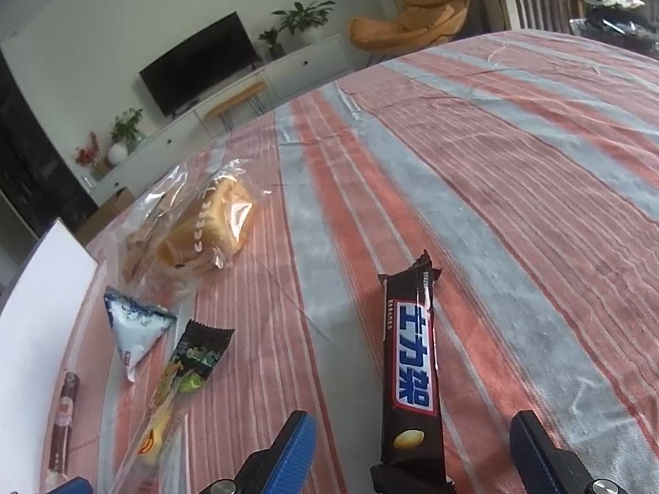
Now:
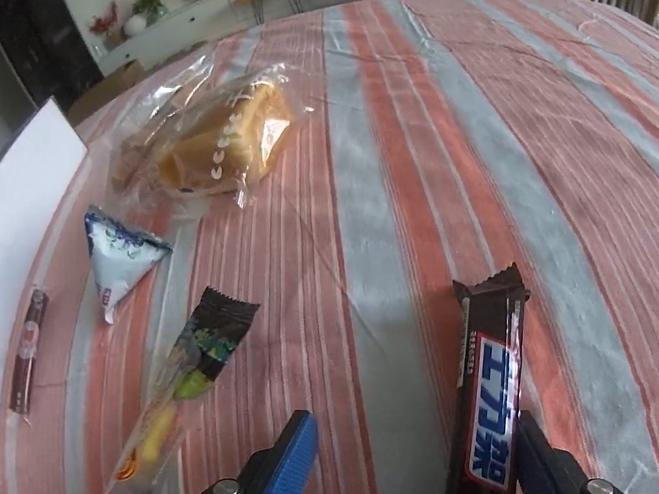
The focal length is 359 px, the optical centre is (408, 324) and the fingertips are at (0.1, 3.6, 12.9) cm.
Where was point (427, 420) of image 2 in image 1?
[371, 386]
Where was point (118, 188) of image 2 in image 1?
[128, 278]
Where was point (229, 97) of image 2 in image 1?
[200, 192]
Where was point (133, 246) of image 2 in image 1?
[145, 317]
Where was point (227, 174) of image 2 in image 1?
[206, 246]
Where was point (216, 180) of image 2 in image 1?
[199, 252]
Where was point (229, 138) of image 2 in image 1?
[204, 220]
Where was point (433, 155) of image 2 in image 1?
[362, 199]
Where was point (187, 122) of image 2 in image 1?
[174, 218]
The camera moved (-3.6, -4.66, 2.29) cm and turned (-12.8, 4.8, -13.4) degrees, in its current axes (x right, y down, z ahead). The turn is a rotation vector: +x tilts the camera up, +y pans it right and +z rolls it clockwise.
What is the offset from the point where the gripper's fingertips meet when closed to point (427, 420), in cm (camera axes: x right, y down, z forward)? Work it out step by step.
Same point in image 1: (371, 386)
Lens distortion: small
Without the rotation = (371, 386) rotated by (12.8, -4.8, 13.4) degrees = (337, 292)
Shift in y = 292 - 420 = -128 px
Pixels from centre = 292 - 324 = -32 px
Depth = (focal length · move down - pixels from centre · move ahead) / shift = (359 · (-4.66) - (-32) · 2.29) / (-128) = (-1672.94 - (-73.28)) / (-128) = -1599.66 / (-128) = 12.5 cm
Right of the camera = (x - centre x) · depth / focal length = (427 - 408) · 12.5 / 359 = 0.7 cm
Down from the camera = (y - centre y) · depth / focal length = (420 - 324) · 12.5 / 359 = 3.3 cm
Offset = (right, down, depth) - fingertips = (0.7, 3.3, 12.5) - (0.1, 3.6, 12.9) = (0.6, -0.3, -0.4) cm
Between the fingers? yes
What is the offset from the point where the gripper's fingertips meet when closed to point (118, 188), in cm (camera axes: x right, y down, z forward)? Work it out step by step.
Same point in image 1: (128, 278)
Lens distortion: noticeable, but triangulation still works here
Without the rotation = (128, 278) rotated by (12.8, -4.8, 13.4) degrees = (82, 106)
Shift in y = 106 - 188 = -82 px
Pixels from centre = 106 - 324 = -218 px
Depth = (focal length · move down - pixels from centre · move ahead) / shift = (359 · (-4.66) - (-218) · 2.29) / (-82) = (-1672.94 - (-499.22)) / (-82) = -1173.72 / (-82) = 14.3 cm
Right of the camera ≈ -16.4 cm
Down from the camera ≈ -7.7 cm
Offset = (right, down, depth) - fingertips = (-16.4, -7.7, 14.3) - (0.1, 3.6, 12.9) = (-16.5, -11.3, 1.4) cm
Between the fingers? no
